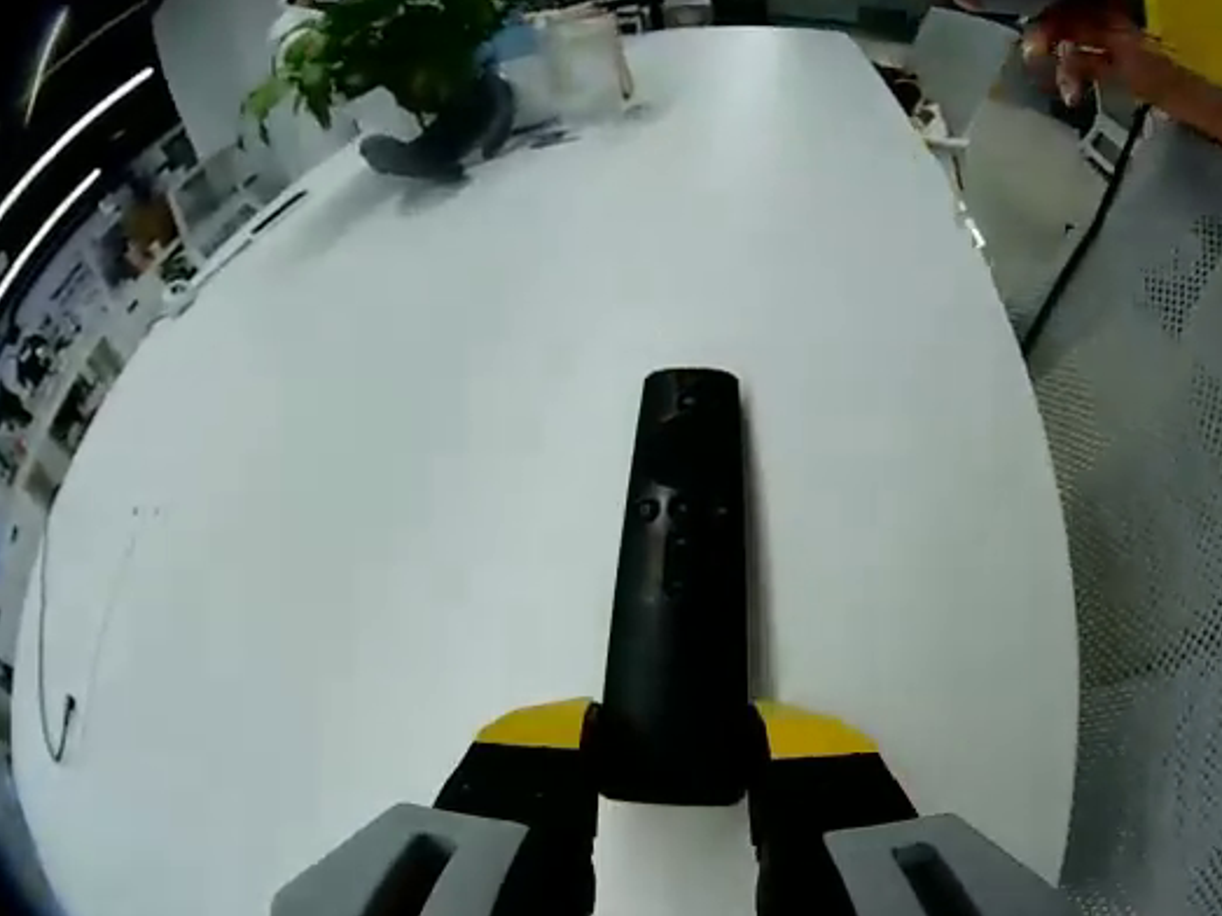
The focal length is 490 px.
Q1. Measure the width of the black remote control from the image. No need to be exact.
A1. I'd put it at 36 mm.

